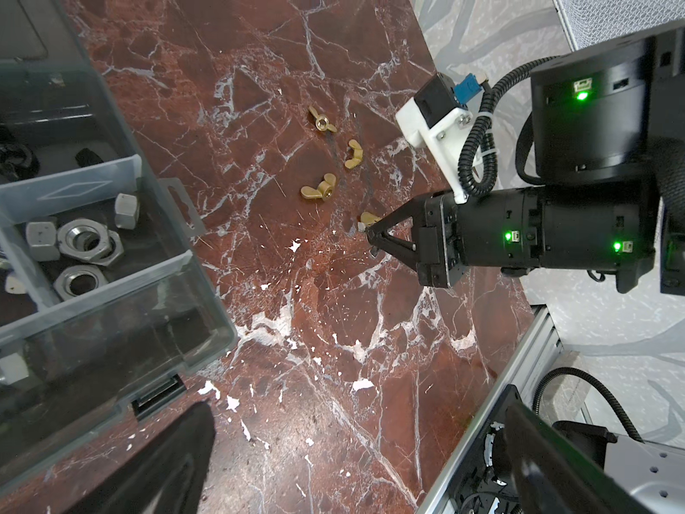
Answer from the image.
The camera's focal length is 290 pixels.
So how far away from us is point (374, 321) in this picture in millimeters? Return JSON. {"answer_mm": 340}
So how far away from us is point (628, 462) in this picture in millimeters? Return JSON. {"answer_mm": 259}
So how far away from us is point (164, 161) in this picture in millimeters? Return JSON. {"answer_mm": 254}
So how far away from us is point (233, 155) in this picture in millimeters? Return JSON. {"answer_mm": 286}
